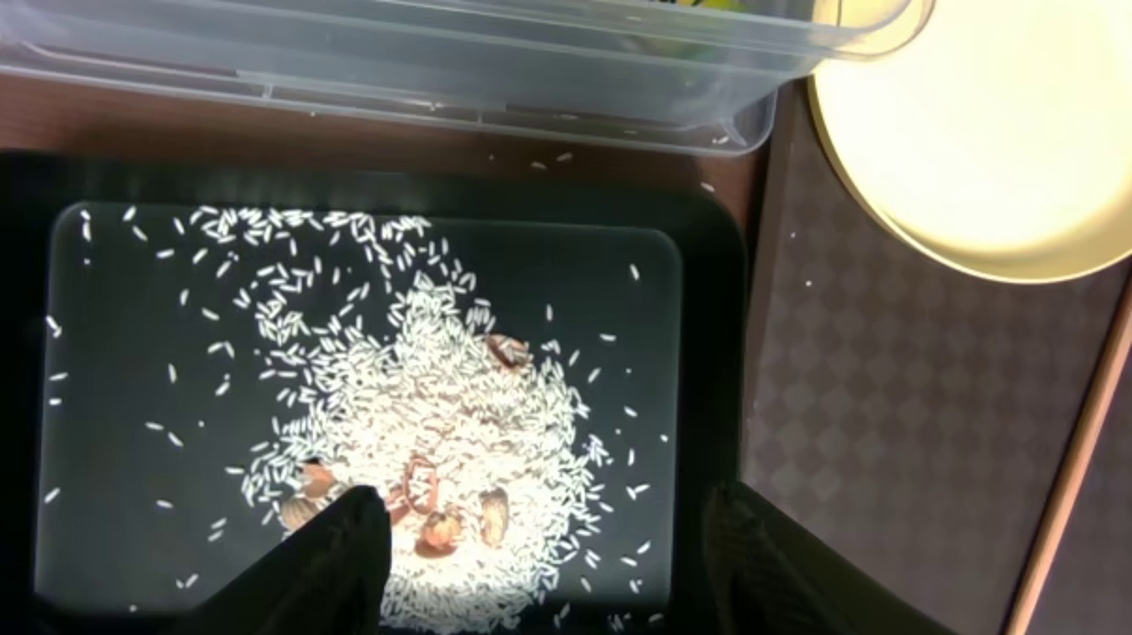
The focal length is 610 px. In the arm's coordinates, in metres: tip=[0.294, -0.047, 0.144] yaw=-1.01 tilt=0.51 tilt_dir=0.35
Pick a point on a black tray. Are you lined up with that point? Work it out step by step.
Black tray: pixel (4, 195)
Spot straight below the gripper: (493, 398)
Gap right in the picture ≈ -0.169 m
Gap up in the picture ≈ 0.072 m
Picture right, in the arm's axes = (cos(yaw), sin(yaw)) = (cos(-1.01), sin(-1.01)) = (0.532, -0.847)
Picture up, in the arm's axes = (-sin(yaw), cos(yaw)) = (0.847, 0.532)
Move = gap right × picture right + gap up × picture up = -0.169 × (0.532, -0.847) + 0.072 × (0.847, 0.532) = (-0.029, 0.181) m
Goal = tip + move = (0.294, -0.047) + (-0.029, 0.181) = (0.265, 0.134) m
Length of the move = √((-0.029)² + 0.181²) = 0.183 m
Lined up (within 0.02 m)? 0.183 ≥ 0.02, so no
